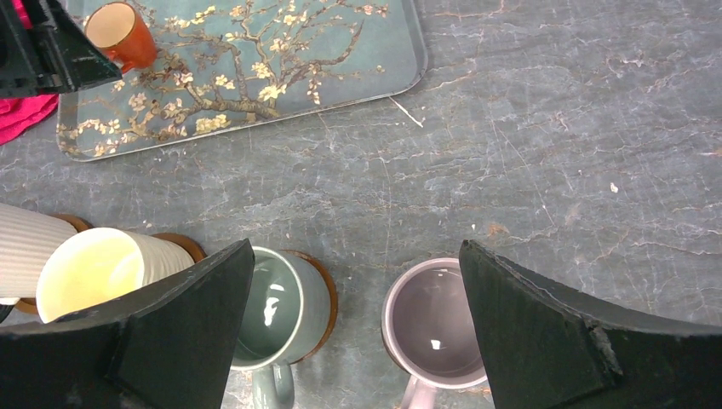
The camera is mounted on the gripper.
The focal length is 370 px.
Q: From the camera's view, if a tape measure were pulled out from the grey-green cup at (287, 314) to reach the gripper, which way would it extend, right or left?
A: right
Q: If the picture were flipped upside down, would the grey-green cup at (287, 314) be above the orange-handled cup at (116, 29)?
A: yes
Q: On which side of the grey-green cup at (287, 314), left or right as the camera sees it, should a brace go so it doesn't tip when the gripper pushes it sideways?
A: left
